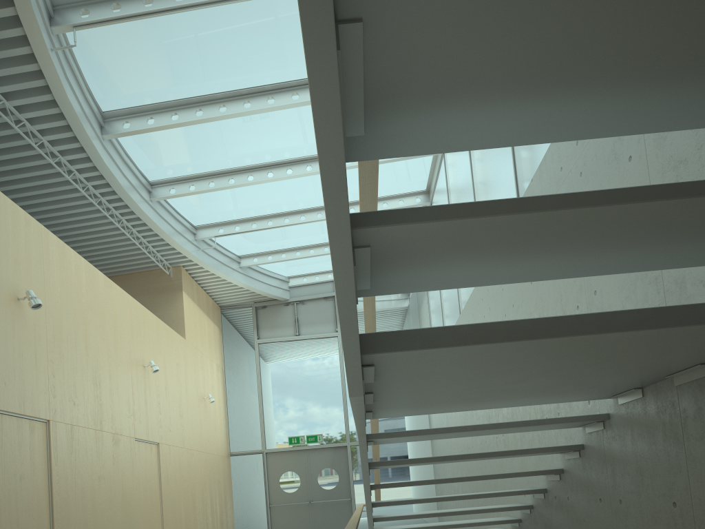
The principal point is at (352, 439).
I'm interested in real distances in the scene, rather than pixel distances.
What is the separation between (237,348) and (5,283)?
8588 mm

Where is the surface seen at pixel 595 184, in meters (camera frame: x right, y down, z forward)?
(1.47, -1.54, 3.54)

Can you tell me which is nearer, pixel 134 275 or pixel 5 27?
pixel 5 27

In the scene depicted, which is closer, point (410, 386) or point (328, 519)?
point (410, 386)

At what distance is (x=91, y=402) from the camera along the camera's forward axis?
6907mm

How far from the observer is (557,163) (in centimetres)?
414

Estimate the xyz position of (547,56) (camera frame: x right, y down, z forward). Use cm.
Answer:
(35, -69, 105)

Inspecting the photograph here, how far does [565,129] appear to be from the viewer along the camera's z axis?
1278mm

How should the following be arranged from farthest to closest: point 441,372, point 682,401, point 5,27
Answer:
point 5,27 > point 682,401 > point 441,372

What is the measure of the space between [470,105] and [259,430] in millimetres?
12826

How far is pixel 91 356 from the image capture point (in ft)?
23.0

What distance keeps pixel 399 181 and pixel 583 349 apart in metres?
8.99

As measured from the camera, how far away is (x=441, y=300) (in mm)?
10330

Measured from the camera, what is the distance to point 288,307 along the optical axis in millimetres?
14018

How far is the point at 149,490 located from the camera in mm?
8572

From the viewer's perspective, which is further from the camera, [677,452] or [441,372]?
[677,452]

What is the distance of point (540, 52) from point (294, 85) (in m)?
7.19

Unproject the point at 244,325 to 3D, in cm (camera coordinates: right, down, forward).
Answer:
(-259, -273, 1396)

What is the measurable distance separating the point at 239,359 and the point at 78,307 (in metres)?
7.14

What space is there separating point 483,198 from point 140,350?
5.20 meters

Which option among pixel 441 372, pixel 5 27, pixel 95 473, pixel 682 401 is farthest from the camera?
pixel 95 473

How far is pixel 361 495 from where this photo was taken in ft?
44.5

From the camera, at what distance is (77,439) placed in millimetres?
6487
